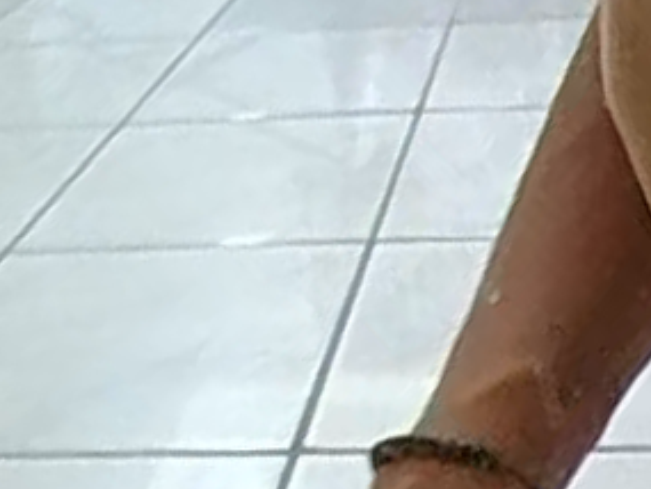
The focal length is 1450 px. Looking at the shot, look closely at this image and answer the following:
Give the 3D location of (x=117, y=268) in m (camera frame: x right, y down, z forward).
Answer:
(-0.161, 0.019, 1.149)

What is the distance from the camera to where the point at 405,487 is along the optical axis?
403 millimetres

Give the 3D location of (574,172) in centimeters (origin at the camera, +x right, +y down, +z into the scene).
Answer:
(7.7, -2.2, 44.5)

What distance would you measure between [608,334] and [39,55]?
1.395 metres

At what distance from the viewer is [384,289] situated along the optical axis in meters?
1.044

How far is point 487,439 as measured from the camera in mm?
402

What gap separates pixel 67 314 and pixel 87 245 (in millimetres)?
139

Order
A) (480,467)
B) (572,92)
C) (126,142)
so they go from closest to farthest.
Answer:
(480,467)
(572,92)
(126,142)

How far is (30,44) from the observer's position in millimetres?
1764

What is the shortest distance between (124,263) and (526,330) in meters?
0.767

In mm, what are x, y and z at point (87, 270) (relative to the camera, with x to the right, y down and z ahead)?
(-184, 21, 1150)

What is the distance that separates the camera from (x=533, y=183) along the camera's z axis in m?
0.458

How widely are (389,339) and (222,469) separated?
0.608 feet

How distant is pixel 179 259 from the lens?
1164mm

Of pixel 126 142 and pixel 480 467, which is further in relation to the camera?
pixel 126 142

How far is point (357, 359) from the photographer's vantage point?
964 millimetres

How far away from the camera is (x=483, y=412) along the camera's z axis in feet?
1.341

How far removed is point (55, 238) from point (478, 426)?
849mm

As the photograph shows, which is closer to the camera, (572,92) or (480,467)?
(480,467)

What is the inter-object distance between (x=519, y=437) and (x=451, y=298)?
0.647 metres

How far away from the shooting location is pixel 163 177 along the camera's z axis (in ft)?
4.384

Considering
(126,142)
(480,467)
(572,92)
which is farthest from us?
(126,142)

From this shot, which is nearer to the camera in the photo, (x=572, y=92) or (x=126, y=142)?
(x=572, y=92)
